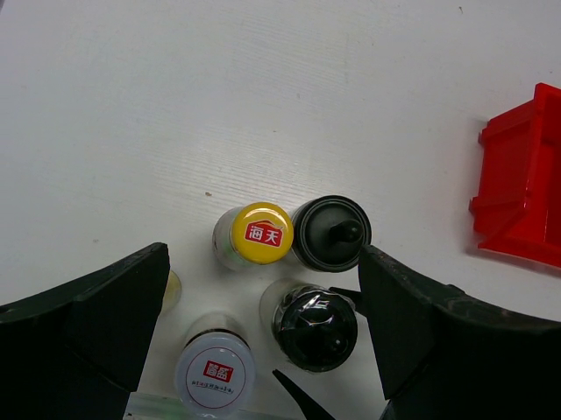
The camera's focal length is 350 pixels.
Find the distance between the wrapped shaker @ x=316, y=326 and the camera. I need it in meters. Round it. About 0.25 meters from the camera.
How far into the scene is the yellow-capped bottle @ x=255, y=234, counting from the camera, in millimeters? It's about 177 millimeters away.
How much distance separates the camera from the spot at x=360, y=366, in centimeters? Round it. It's roughly 37 centimeters from the lens.
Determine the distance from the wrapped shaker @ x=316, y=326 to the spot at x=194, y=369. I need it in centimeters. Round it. I'd say 9 centimeters.
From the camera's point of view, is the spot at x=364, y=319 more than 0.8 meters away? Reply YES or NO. NO.
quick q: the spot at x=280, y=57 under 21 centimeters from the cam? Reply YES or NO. NO.
